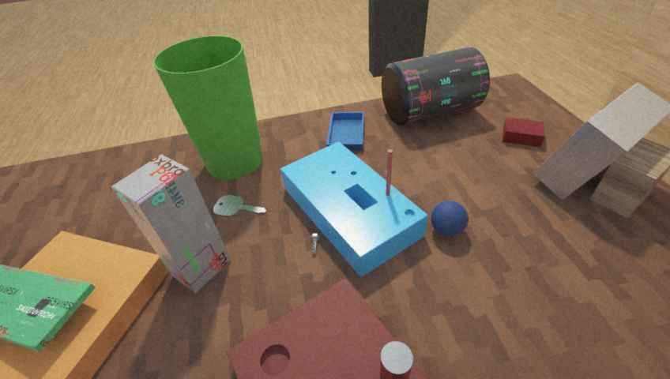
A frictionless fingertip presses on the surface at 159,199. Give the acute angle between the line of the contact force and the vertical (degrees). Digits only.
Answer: 90
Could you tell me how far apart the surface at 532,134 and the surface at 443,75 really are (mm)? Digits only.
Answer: 117
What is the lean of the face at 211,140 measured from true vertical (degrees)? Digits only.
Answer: 4
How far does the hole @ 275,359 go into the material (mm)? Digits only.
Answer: 6
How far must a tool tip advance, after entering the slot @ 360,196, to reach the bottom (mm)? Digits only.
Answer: 22
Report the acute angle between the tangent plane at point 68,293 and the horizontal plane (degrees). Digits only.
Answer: 9
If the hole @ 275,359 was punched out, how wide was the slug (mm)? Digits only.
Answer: 19
